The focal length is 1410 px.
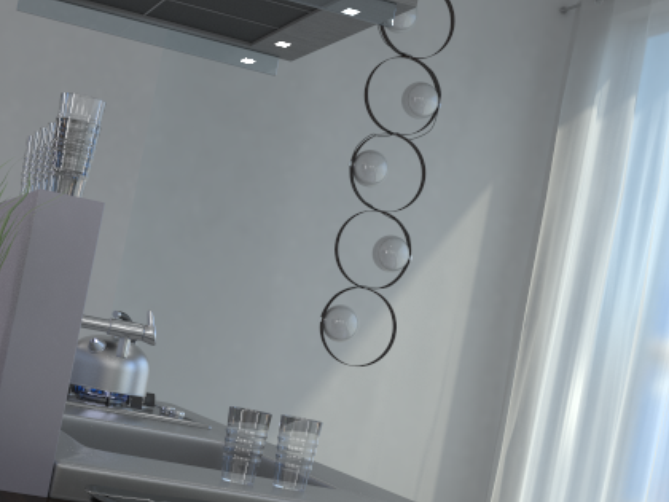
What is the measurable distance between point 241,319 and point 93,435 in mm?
3510

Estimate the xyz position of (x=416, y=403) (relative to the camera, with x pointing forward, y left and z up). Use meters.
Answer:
(6.91, -0.40, -0.75)

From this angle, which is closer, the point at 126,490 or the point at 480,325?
the point at 126,490

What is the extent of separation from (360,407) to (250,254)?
921 mm

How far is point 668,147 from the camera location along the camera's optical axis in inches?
236

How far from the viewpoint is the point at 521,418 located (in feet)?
22.0

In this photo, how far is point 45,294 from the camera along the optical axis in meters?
2.07

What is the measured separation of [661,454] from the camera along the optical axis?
5551 mm

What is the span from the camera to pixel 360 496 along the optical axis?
2.46 meters

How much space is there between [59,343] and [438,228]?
4.97 m

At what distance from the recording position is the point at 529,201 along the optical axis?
713cm

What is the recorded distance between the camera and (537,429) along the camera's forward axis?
6.45 m

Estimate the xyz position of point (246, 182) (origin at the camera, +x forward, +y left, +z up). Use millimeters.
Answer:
(6616, 415, 320)

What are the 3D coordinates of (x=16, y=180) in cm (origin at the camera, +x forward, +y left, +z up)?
(540, 123, 27)

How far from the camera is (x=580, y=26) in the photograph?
692 centimetres

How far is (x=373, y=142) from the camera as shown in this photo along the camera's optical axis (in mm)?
6837

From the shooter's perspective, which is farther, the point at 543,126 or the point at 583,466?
the point at 543,126

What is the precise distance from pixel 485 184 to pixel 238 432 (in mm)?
4911

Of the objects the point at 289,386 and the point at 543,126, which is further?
the point at 543,126

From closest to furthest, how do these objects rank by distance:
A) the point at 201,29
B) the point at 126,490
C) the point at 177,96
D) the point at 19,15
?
the point at 126,490
the point at 201,29
the point at 19,15
the point at 177,96

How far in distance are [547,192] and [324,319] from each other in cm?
157

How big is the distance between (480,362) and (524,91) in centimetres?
136

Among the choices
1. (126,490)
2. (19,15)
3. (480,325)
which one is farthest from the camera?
(480,325)
